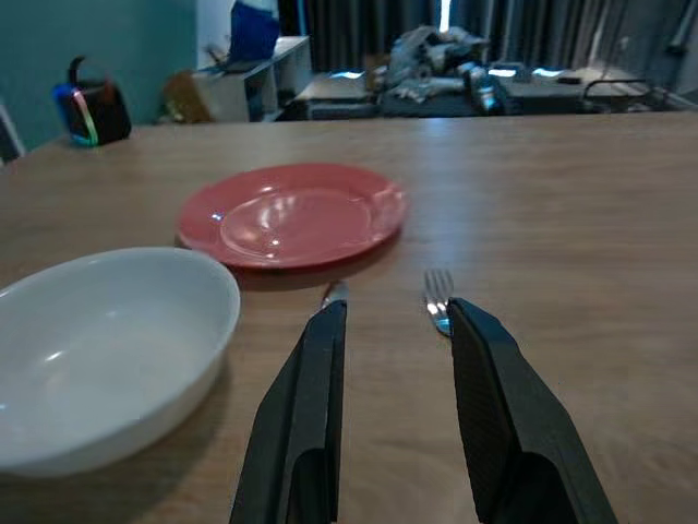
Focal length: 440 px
**Give the depth of the point at (171, 236) relative to the camera. Roughly is fine. Tell me briefly.**
Maybe 39 cm.

**Estimate how far from the lens the point at (555, 451) is. Roughly is fine. Tell me briefly.**
Its depth is about 7 cm.

**Is the point at (522, 381) nearer the camera than the point at (634, 335) is? Answer yes or no.**
yes

**What's the spatial distance between the point at (522, 381) and the point at (204, 365)? Roughly is fine. Tell me briefly.**
16 cm

**What is the true 3D distance from the point at (171, 236) to the point at (555, 451)? Roughly is fine. Tell me briefly.**
~37 cm

**how far apart the point at (399, 444) and the point at (130, 399)
Roughly is fine. Tell me briefly.**
14 cm

**Quick one: the point at (130, 399) nearer the lens than the point at (204, 365)? Answer yes or no.**
no

**Distance of the point at (399, 444) from camera < 10 cm? Answer yes or no.**
no

